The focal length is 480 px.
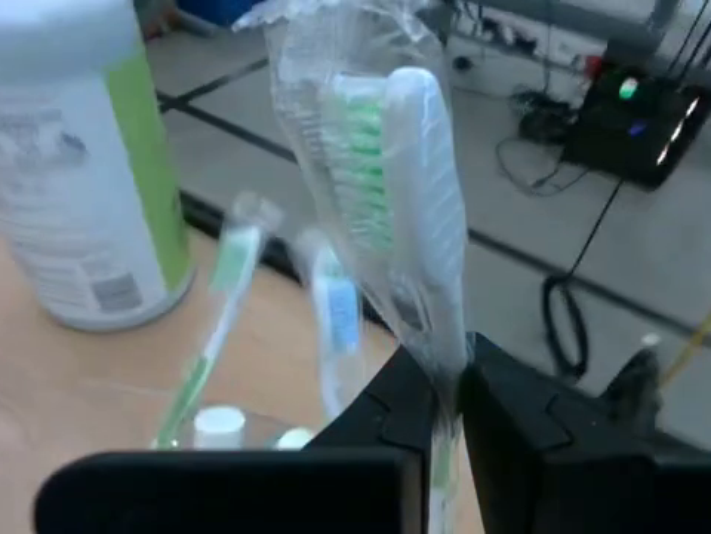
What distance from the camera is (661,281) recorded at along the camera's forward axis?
5.387 feet

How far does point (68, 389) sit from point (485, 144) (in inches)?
83.10

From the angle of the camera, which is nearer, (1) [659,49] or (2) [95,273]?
(2) [95,273]

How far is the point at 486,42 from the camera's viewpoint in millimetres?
2457

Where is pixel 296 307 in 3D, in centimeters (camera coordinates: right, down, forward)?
(-4.5, 3.2, 38.4)

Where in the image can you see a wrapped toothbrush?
[402,195]

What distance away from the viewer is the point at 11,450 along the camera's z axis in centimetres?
29.7

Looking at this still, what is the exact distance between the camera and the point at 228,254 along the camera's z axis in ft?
0.679

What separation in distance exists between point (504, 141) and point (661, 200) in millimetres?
742

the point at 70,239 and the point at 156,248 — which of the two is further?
the point at 156,248

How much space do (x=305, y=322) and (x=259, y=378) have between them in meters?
0.057

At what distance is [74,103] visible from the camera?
242mm

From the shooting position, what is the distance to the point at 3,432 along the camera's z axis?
0.303 meters

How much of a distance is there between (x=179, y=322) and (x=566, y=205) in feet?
6.109

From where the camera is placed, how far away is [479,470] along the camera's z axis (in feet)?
0.269

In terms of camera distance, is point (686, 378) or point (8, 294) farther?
point (686, 378)

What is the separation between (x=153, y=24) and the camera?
2.633m

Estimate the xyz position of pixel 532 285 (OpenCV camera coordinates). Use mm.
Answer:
(600, 63, 1571)
